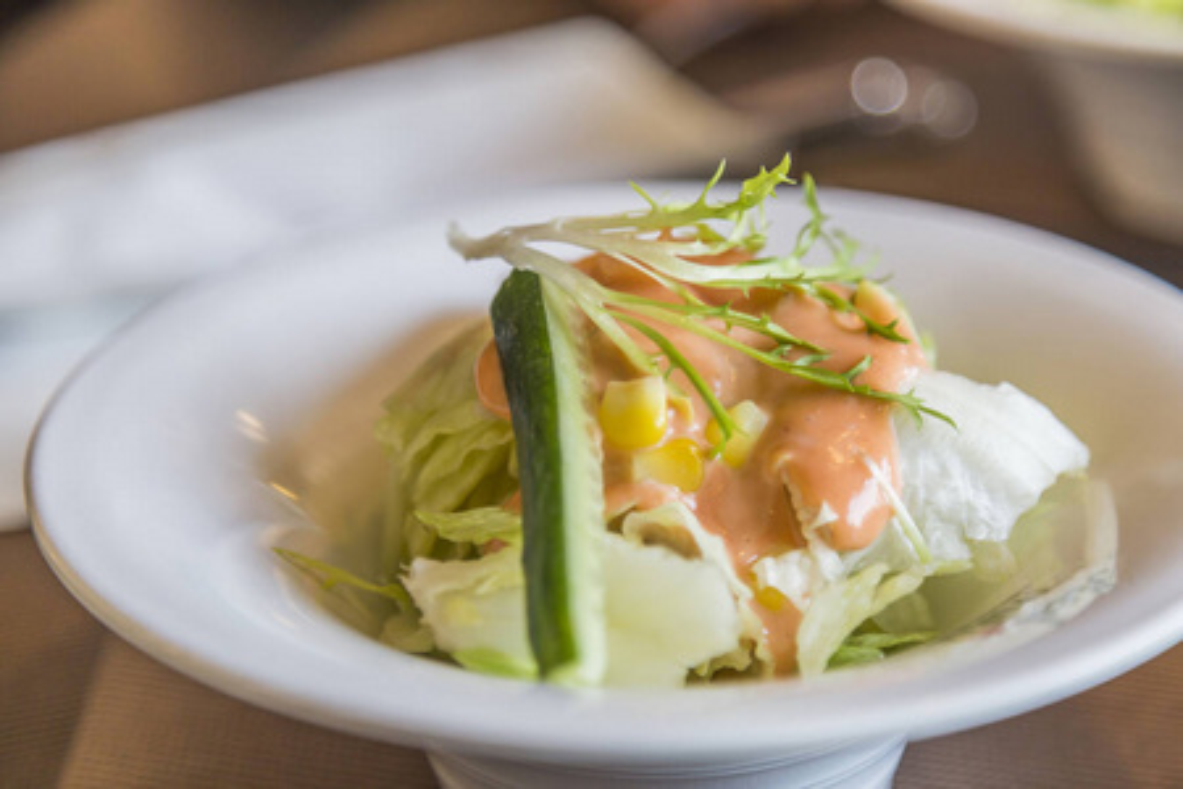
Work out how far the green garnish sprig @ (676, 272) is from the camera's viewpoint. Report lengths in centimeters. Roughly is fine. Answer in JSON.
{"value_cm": 37}
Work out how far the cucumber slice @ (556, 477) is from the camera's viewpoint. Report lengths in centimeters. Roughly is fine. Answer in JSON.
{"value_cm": 33}
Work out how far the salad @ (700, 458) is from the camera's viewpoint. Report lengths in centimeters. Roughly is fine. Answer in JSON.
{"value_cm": 36}
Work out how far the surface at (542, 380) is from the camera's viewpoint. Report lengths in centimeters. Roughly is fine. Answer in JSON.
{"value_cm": 35}
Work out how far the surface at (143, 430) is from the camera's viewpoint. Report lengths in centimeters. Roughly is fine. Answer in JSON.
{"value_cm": 38}
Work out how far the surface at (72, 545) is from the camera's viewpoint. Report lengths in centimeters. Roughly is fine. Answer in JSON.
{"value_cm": 33}
